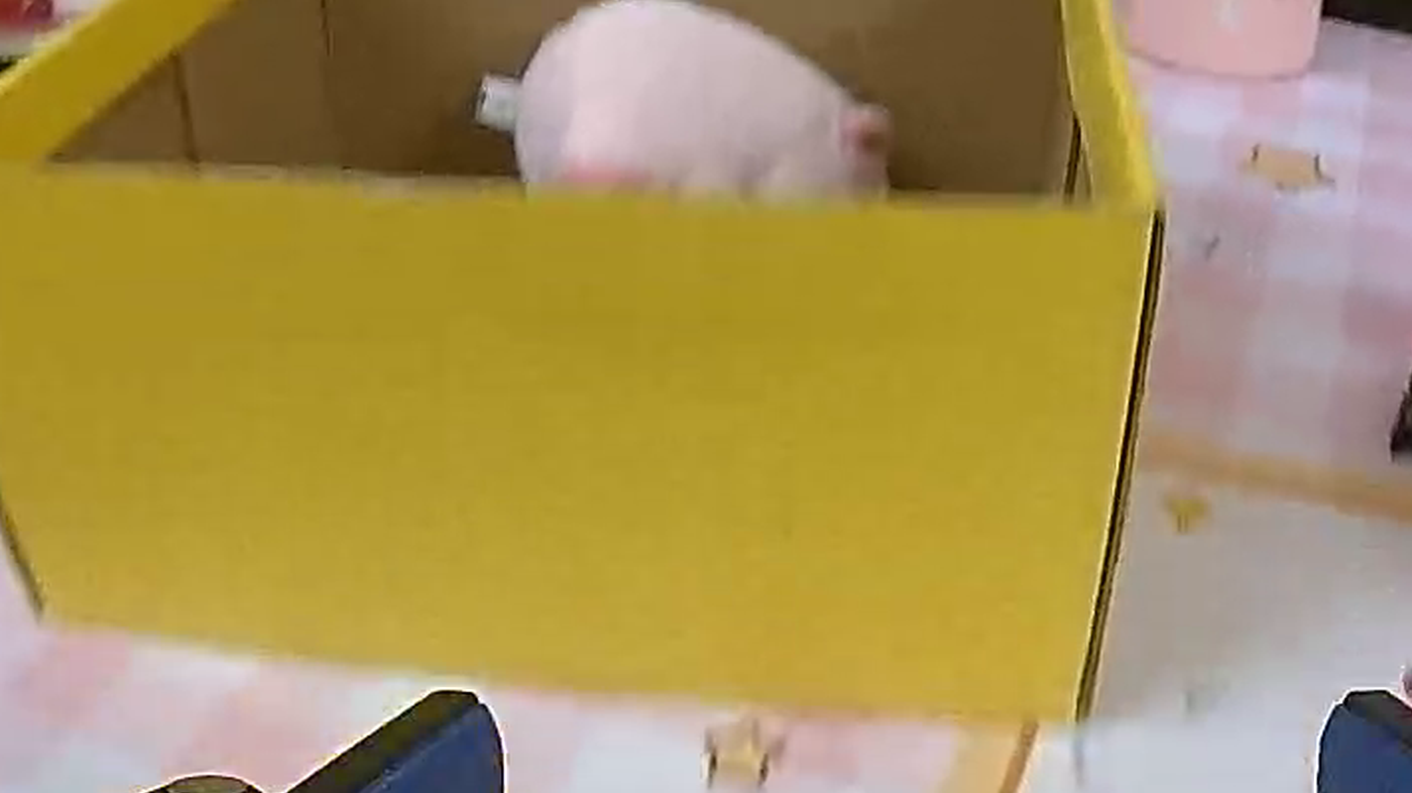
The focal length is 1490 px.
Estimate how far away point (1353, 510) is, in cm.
35.9
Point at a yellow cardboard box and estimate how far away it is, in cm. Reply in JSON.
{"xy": [286, 377], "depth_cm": 25.9}
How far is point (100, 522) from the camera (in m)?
0.280
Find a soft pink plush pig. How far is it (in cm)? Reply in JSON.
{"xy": [639, 92], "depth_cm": 38.2}
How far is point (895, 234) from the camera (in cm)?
23.4
